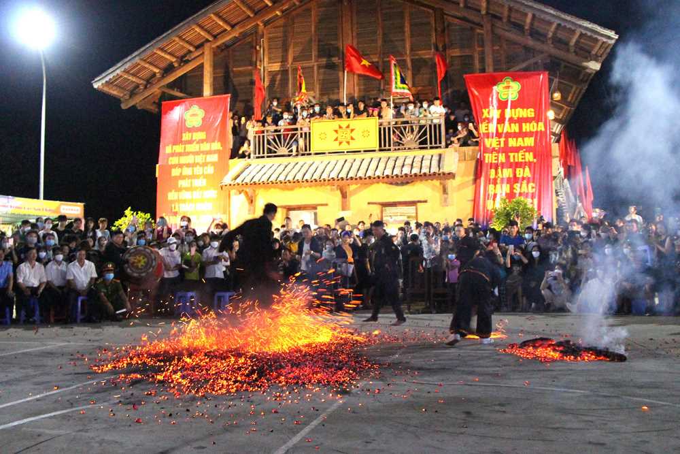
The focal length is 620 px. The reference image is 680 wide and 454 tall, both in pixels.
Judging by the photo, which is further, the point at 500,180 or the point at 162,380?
the point at 500,180

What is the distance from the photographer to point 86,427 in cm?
458

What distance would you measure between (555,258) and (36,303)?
1070 cm

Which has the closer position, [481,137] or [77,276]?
[77,276]

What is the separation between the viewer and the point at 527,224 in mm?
17031

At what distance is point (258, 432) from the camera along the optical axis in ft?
14.3

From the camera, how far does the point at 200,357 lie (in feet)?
23.9

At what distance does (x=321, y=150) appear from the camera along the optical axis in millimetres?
20312

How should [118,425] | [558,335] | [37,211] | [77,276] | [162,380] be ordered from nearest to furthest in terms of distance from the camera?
[118,425]
[162,380]
[558,335]
[77,276]
[37,211]

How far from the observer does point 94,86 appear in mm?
21641

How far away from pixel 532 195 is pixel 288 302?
11485 millimetres

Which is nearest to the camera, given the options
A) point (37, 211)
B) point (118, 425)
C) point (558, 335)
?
point (118, 425)

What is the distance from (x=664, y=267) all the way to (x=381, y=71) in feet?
40.7

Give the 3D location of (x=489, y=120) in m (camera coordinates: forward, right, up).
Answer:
(19.23, 4.62, 3.27)

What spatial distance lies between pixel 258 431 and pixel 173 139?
720 inches

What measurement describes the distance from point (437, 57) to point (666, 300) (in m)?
11.7

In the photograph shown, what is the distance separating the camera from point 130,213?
22.8 meters

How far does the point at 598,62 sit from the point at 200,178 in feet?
43.7

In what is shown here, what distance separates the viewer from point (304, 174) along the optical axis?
766 inches

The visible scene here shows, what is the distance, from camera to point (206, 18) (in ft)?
70.5

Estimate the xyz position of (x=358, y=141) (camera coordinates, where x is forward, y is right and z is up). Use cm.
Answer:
(2019, 58, 277)

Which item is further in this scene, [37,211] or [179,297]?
[37,211]

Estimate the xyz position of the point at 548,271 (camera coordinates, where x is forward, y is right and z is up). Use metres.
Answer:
(13.04, 4.36, -0.92)
